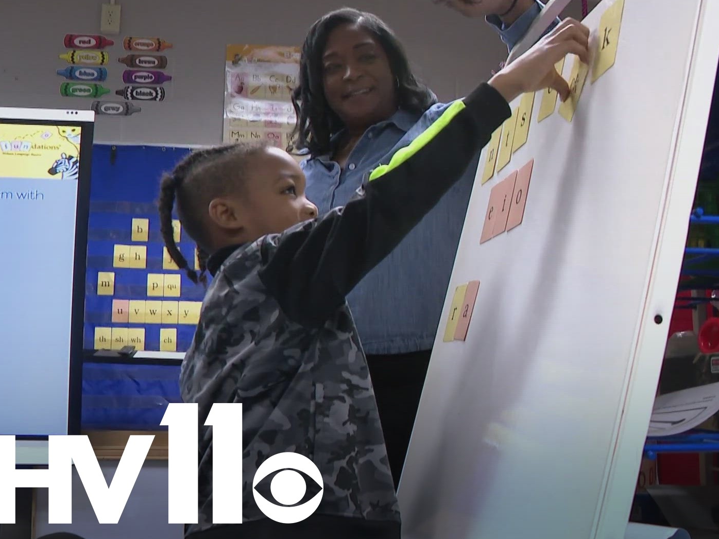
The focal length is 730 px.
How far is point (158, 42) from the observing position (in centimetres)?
246

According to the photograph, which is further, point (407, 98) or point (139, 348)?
point (139, 348)

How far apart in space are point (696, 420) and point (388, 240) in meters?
0.31

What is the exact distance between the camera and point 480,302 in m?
0.81

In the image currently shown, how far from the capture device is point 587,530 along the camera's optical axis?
16.4 inches

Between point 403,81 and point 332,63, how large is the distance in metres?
0.11

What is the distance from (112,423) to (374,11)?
5.23 ft

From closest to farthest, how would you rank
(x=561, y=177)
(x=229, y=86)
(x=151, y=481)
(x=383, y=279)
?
1. (x=561, y=177)
2. (x=383, y=279)
3. (x=151, y=481)
4. (x=229, y=86)

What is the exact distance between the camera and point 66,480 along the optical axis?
1.83 metres

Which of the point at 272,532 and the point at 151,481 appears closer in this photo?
the point at 272,532

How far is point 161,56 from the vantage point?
8.05ft

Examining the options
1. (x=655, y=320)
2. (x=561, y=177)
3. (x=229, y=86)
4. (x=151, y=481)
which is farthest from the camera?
(x=229, y=86)

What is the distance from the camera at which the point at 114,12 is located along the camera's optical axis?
2457 mm

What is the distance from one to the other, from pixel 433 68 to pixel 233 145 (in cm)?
166

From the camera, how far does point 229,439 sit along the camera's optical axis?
76 centimetres

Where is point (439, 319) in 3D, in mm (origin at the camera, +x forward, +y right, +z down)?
(1018, 112, 70)

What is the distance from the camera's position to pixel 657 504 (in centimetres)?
82

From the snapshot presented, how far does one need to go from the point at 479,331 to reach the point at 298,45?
6.31 ft

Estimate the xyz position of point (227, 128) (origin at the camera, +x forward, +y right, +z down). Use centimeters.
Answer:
(242, -43, -46)

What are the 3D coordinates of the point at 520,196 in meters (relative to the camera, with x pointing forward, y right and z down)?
(0.75, 0.17, -0.08)

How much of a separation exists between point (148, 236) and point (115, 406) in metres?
0.49

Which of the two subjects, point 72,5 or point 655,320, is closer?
point 655,320

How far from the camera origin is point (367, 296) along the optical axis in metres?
1.01
